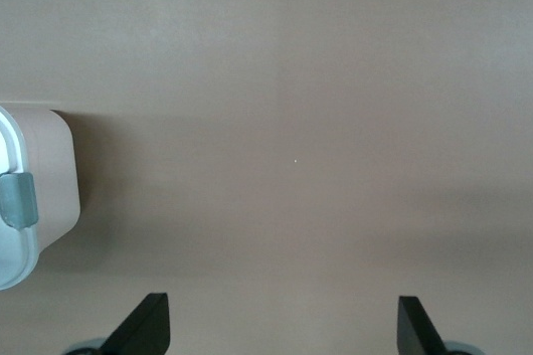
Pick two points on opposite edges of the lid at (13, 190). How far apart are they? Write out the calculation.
True size ~ 20.2 cm
Opposite edges: (13, 119), (13, 285)
Apparent size = 285 - 119 = 166 px
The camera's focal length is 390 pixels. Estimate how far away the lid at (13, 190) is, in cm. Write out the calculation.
Distance from the camera = focal length * true size / apparent size = 390 * 20.2 / 166 = 47.5 cm
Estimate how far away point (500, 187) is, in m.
0.58
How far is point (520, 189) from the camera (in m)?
0.58
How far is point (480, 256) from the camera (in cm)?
60.6
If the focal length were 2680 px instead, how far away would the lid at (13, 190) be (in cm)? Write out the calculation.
Distance from the camera = focal length * true size / apparent size = 2680 * 20.2 / 166 = 326.1 cm
